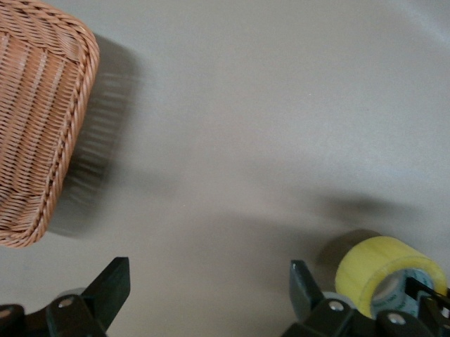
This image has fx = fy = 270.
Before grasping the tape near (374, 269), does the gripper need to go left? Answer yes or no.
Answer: No
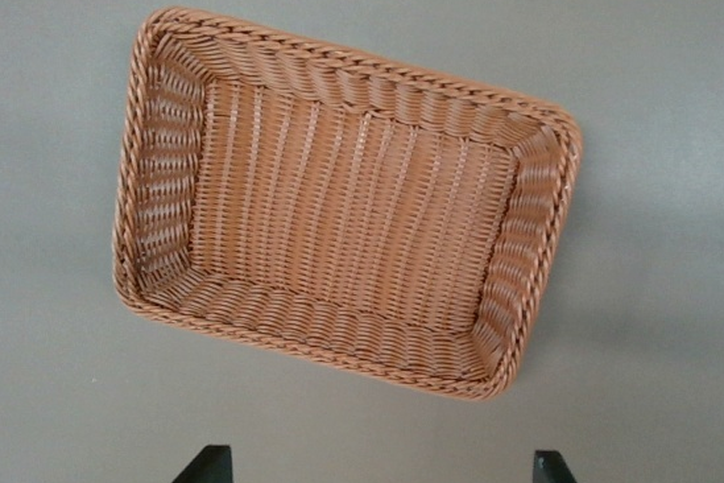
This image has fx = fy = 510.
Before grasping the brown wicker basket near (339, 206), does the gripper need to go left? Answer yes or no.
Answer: Yes
